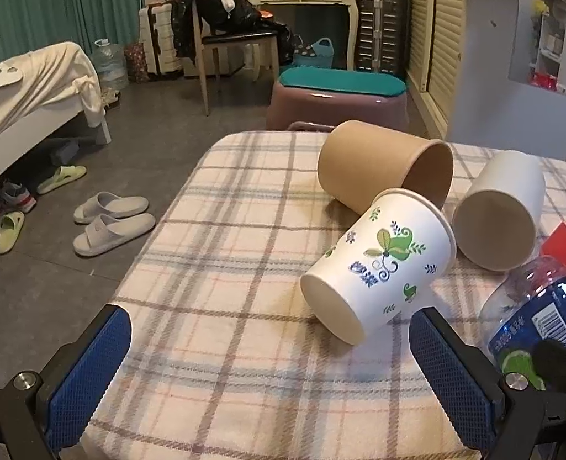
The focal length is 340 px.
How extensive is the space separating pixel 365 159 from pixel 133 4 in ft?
10.839

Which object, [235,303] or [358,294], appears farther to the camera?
[235,303]

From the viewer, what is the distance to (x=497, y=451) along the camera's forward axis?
0.150 feet

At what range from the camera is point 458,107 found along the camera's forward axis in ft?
3.546

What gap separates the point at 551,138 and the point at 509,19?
53.3cm

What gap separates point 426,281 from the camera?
18.7cm

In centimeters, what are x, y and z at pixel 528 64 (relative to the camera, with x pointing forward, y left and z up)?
(98.4, -100.2, 64.6)

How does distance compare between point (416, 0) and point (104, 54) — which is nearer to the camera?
point (416, 0)

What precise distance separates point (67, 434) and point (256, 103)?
2.038 meters

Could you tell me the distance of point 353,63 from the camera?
6.908ft

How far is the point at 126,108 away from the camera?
2038 mm

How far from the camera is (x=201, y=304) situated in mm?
226

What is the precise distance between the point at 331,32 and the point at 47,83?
6.208ft

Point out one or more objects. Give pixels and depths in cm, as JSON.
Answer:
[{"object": "flowered cup", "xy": [379, 265], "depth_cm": 17.5}, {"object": "brown cup", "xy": [384, 169], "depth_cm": 22.6}, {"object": "white cup", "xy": [500, 218], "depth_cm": 21.2}, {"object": "table", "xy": [227, 387], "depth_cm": 18.0}]

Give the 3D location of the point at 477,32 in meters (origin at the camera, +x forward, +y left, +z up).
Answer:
(0.883, -0.681, 0.666)

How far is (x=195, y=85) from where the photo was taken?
2.319 metres

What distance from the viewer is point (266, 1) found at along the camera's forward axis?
75.36 inches

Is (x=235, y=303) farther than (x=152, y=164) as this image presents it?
No
